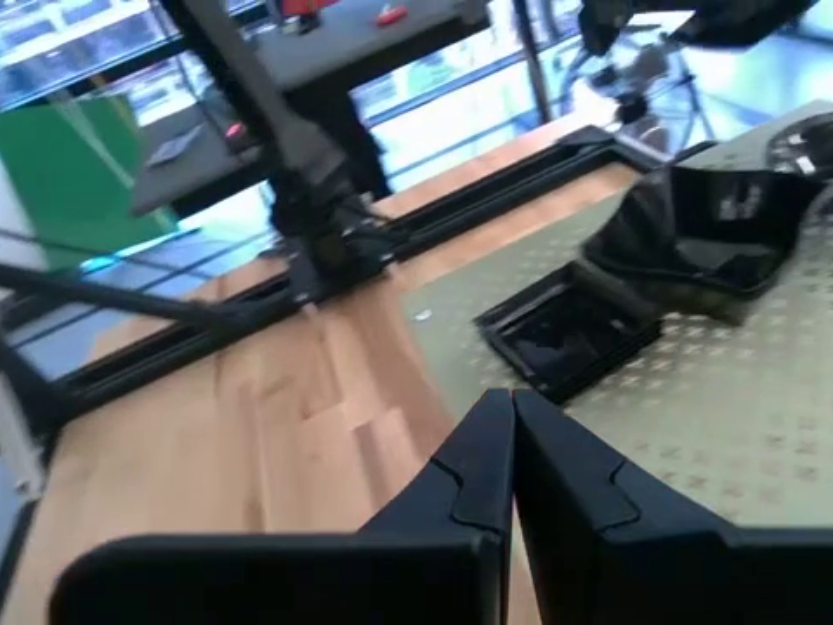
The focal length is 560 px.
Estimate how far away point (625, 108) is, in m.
2.02
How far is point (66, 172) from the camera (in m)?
2.94
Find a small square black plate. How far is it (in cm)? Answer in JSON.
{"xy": [566, 330], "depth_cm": 26.1}
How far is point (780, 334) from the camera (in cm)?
24.5
